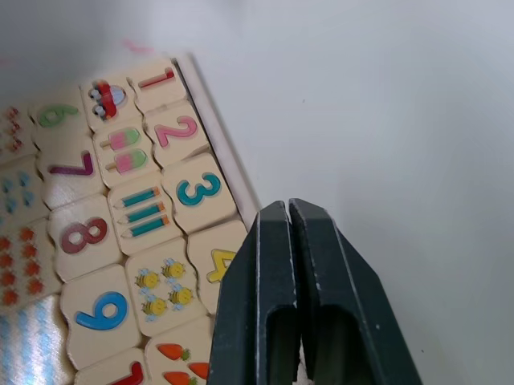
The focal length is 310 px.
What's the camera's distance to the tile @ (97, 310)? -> about 0.127m
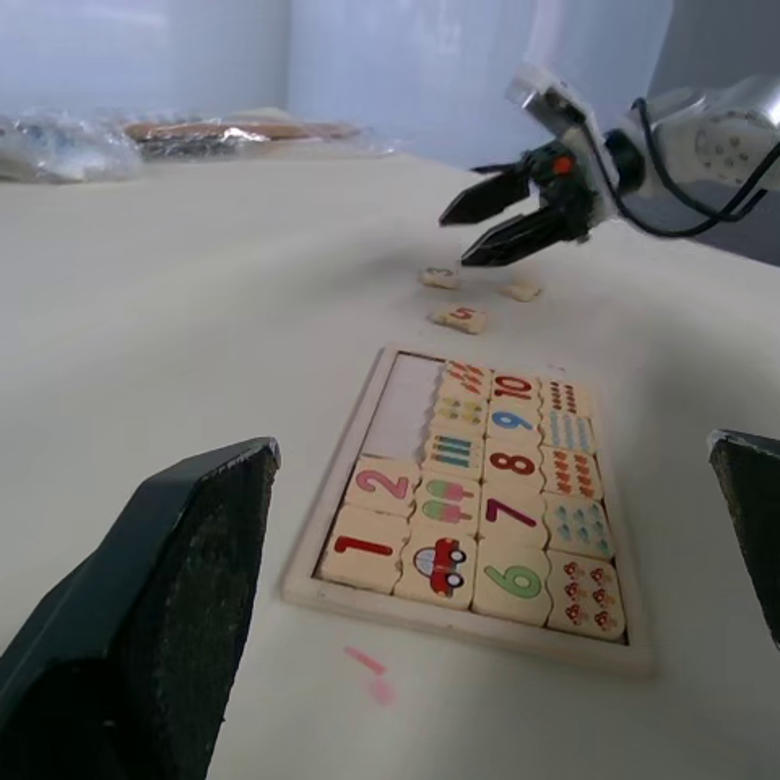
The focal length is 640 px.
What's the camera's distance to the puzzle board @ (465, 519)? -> about 0.261m
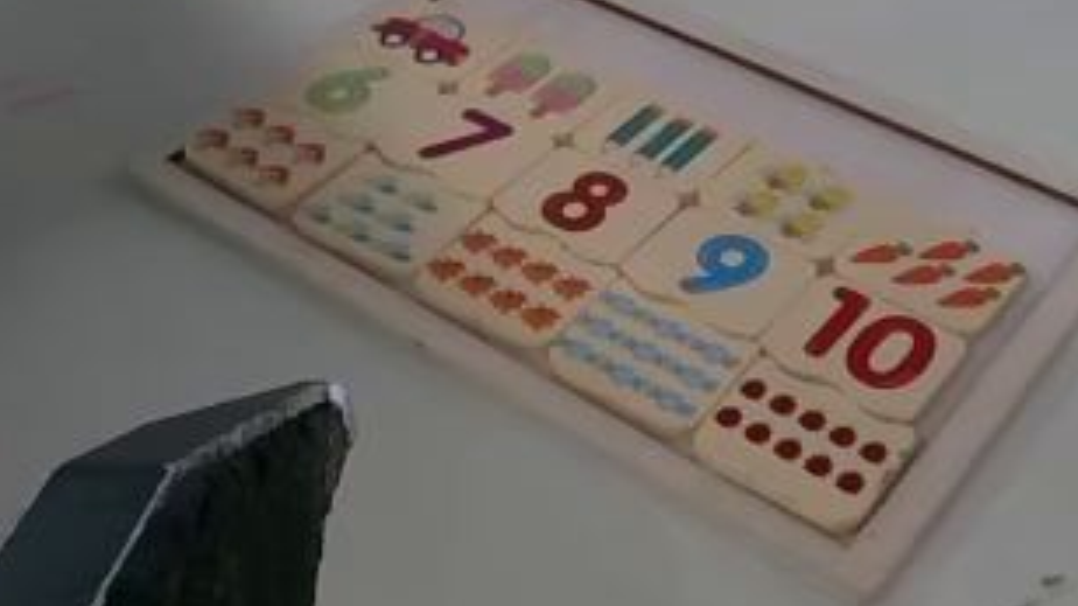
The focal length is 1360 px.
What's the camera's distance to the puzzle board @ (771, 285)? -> about 0.282m
